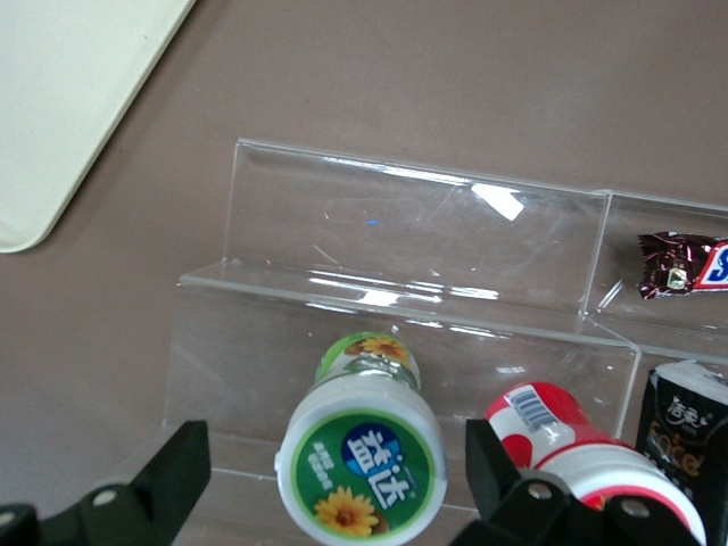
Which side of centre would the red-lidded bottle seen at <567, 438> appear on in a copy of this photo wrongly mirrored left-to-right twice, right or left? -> right
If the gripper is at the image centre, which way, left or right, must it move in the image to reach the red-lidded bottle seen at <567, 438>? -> right
